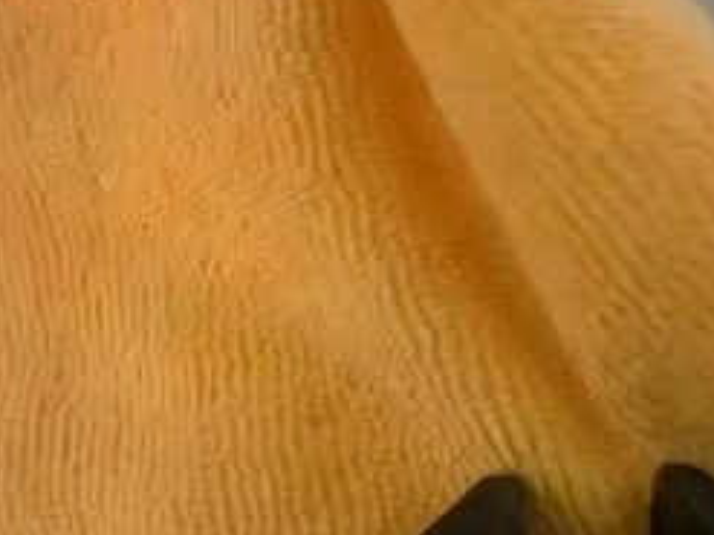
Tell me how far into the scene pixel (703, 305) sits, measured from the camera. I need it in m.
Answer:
About 0.101 m from the camera.
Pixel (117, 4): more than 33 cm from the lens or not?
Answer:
no
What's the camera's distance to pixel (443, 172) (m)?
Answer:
Approximately 0.129 m.
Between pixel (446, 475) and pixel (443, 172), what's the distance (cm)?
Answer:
Roughly 4.2 cm.
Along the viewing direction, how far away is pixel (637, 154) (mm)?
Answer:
I'd estimate 108 mm.
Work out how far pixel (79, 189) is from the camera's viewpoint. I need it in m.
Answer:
It's roughly 0.155 m from the lens.
